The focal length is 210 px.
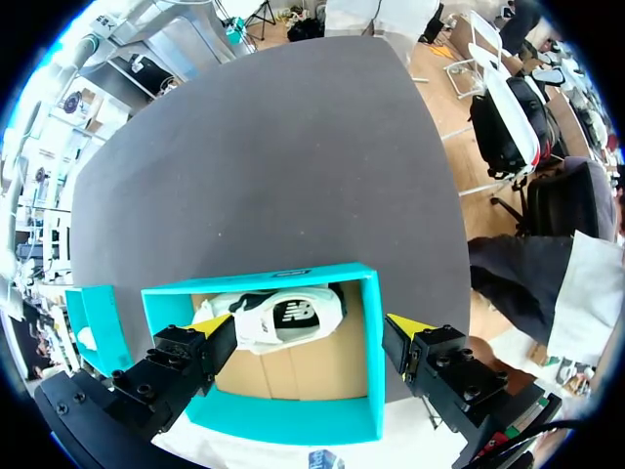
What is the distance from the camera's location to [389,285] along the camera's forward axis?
35.0cm

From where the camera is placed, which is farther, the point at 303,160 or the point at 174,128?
the point at 174,128

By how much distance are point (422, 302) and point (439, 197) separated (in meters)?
0.207

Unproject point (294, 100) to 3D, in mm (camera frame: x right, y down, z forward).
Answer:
(-36, -316, 391)

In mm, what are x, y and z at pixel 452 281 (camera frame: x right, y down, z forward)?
(282, 84, 334)

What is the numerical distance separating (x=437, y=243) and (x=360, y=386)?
1.065 feet

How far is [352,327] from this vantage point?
349 millimetres

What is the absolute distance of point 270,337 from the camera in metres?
0.259

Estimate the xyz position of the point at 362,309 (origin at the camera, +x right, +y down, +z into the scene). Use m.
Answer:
(0.094, 0.125, 0.349)

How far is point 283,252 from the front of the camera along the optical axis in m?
0.376

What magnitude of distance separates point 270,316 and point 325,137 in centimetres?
34.0

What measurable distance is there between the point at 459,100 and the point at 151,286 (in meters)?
2.141

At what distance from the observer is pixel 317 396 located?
345 millimetres

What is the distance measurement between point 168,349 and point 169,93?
0.809 metres

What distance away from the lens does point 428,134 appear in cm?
35.2

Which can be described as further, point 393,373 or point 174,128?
point 174,128

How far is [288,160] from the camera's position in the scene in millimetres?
384

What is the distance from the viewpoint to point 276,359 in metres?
0.361

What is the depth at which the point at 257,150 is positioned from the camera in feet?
1.292

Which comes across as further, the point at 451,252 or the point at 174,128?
the point at 174,128

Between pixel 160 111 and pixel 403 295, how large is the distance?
0.863 meters
